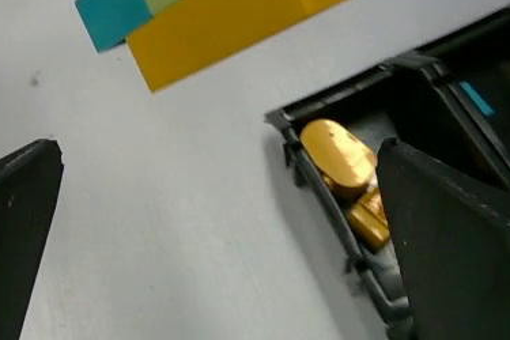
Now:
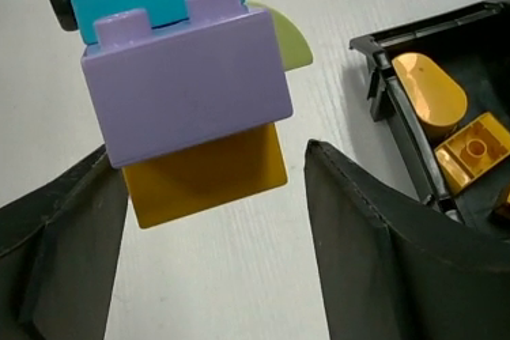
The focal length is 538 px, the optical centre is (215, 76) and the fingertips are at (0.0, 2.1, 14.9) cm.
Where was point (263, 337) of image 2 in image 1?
out of view
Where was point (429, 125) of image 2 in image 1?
[342, 188]
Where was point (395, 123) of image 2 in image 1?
[311, 190]
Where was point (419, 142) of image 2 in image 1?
[331, 207]
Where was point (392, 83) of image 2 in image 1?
[302, 155]
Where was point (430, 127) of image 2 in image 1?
[344, 189]
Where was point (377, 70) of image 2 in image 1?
[286, 145]
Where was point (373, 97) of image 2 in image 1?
[290, 168]
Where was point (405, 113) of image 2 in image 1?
[316, 182]
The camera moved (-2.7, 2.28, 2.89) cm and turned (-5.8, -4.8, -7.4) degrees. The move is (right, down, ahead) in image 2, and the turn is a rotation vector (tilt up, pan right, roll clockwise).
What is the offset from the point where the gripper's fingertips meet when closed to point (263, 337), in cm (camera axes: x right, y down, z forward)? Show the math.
Same point in image 1: out of view, so can't triangulate
Estimated depth ~ 35.8 cm
Right of the camera = (x - centre x) * depth / focal length = (263 - 215) * 35.8 / 538 = 3.2 cm
Down from the camera = (y - centre y) * depth / focal length = (337 - 76) * 35.8 / 538 = 17.4 cm
Offset = (right, down, depth) - fingertips = (3.2, 17.4, 35.8) - (0.0, 2.1, 14.9) = (3.2, 15.3, 20.9) cm
Between the fingers? no
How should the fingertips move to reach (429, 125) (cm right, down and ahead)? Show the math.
Same point in image 1: (342, 188)
Lens distortion: small
Without the rotation = (342, 188) rotated by (5.8, 4.8, 7.4) degrees = (376, 152)
Shift in x = 376 - 429 = -53 px
Pixels from centre = 376 - 215 = 161 px
Depth = (focal length * move right - pixels from centre * move ahead) / shift = (538 * (-2.7) - 161 * 2.89) / (-53) = (-1452.6 - 465.29) / (-53) = -1917.89 / (-53) = 36.2 cm
Right of the camera = (x - centre x) * depth / focal length = (429 - 215) * 36.2 / 538 = 14.4 cm
Down from the camera = (y - centre y) * depth / focal length = (125 - 76) * 36.2 / 538 = 3.3 cm
Offset = (right, down, depth) - fingertips = (14.4, 3.3, 36.2) - (0.0, 2.1, 14.9) = (14.4, 1.2, 21.3) cm
Between the fingers? no
